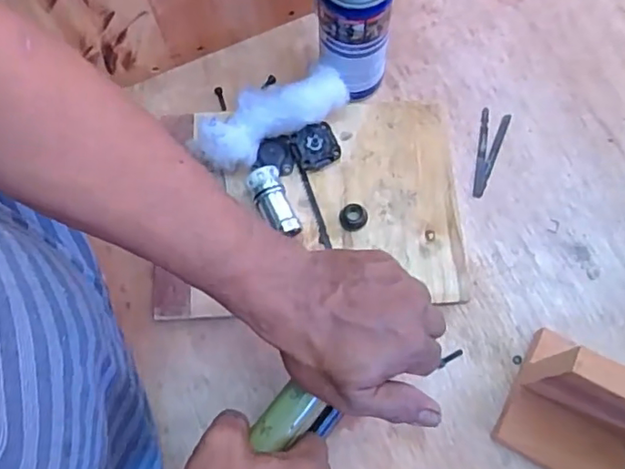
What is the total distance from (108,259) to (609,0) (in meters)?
0.579

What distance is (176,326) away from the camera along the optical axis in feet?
1.705

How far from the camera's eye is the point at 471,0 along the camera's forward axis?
617mm

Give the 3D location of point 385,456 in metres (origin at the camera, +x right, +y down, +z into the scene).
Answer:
(0.060, 0.184, 0.478)

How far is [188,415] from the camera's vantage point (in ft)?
1.620

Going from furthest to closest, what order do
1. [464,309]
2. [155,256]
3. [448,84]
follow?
[448,84] → [464,309] → [155,256]

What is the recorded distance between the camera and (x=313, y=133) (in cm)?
54.8

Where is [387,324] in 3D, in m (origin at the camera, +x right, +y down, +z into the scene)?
(0.045, 0.055, 0.348)

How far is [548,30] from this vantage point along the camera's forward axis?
598mm

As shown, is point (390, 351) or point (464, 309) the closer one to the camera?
point (390, 351)

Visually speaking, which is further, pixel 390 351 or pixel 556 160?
pixel 556 160

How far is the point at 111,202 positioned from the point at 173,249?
0.141 feet

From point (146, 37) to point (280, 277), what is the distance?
1.071ft

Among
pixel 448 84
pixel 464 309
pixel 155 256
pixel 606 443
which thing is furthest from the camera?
pixel 448 84

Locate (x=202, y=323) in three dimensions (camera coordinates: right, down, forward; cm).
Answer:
(-9.9, 8.0, 51.8)

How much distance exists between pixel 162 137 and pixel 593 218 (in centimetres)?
41.4

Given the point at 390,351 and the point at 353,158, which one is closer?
the point at 390,351

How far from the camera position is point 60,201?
29.7 cm

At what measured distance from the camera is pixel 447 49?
0.595 metres

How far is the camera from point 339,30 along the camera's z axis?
1.583 feet

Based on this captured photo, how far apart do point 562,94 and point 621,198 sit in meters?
0.120

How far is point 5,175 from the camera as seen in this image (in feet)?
0.943

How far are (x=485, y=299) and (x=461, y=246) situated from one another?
52mm
